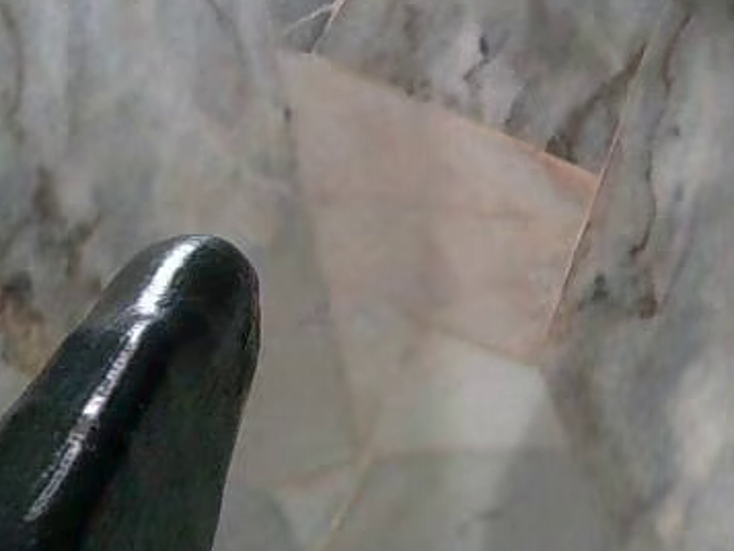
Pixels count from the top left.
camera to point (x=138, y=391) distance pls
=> 0.071 meters
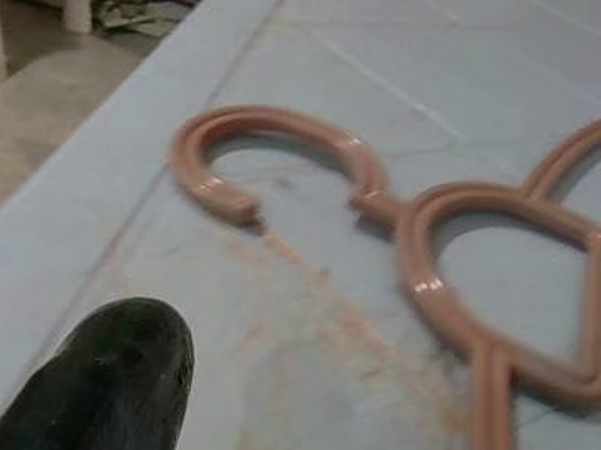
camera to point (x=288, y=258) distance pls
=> 0.172 meters
